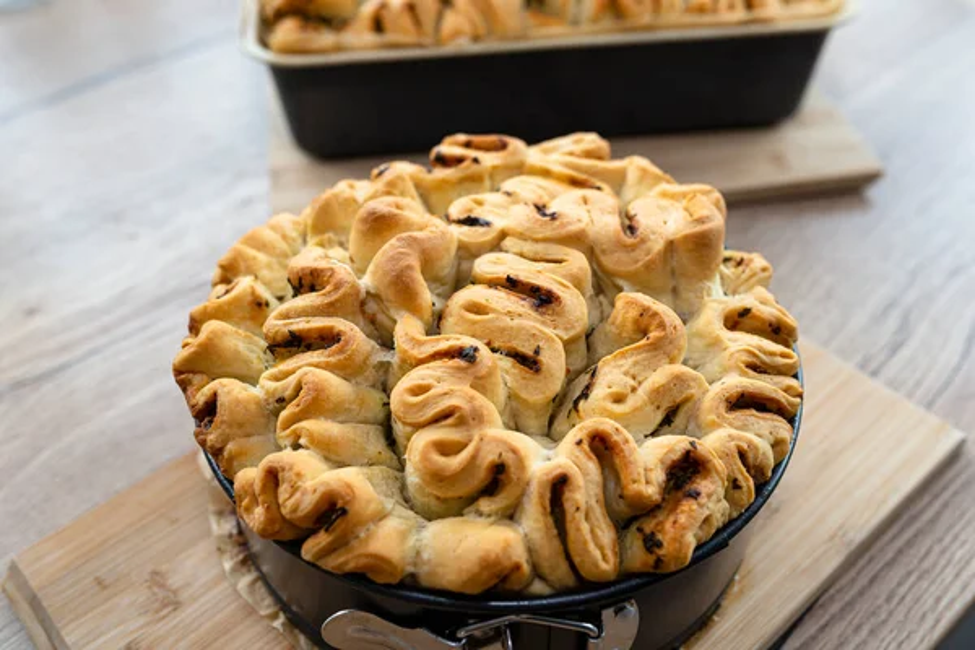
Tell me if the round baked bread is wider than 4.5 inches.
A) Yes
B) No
A

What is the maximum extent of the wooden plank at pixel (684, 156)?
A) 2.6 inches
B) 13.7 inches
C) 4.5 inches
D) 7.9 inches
B

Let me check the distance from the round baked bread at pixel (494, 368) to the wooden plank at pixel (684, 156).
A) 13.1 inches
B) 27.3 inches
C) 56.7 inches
A

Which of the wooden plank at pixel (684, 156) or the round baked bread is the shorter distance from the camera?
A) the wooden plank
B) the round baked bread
B

